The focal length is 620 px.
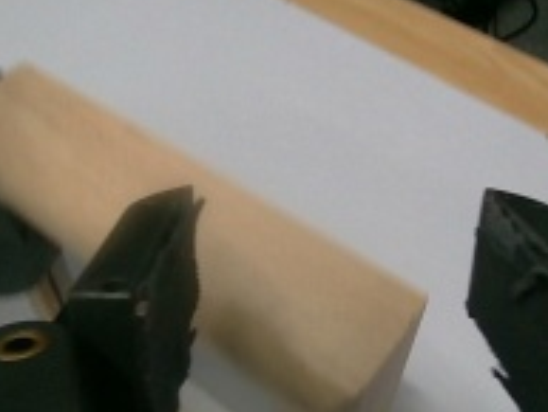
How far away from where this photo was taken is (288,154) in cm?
32.1

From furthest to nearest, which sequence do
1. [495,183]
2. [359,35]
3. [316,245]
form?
[359,35], [495,183], [316,245]

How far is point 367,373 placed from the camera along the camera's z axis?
0.110 m

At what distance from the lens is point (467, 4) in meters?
1.589

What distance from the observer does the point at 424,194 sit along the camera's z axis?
0.303 m

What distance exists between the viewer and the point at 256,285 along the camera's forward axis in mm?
123

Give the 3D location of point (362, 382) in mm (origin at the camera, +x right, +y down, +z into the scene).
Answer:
(16, 31, 109)

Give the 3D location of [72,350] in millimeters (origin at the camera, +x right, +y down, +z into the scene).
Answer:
(-22, 16, 68)

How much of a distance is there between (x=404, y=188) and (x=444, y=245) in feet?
0.126

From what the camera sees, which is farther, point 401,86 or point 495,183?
point 401,86

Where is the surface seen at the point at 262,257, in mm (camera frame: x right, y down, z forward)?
(-2, 11, 128)

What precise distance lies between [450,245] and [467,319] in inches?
1.57

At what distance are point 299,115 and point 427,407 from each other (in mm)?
176

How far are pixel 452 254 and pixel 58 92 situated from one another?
18.7 cm

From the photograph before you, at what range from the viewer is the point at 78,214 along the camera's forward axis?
0.137m

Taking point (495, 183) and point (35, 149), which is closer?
point (35, 149)

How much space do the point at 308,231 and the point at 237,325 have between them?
0.088 ft

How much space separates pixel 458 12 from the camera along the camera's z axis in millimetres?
1607

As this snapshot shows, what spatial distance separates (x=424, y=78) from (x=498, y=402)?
206mm

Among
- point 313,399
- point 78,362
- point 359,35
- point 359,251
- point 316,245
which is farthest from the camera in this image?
point 359,35

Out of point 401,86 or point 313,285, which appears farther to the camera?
point 401,86

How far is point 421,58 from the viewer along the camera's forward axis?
423 mm

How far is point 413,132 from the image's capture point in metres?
0.336
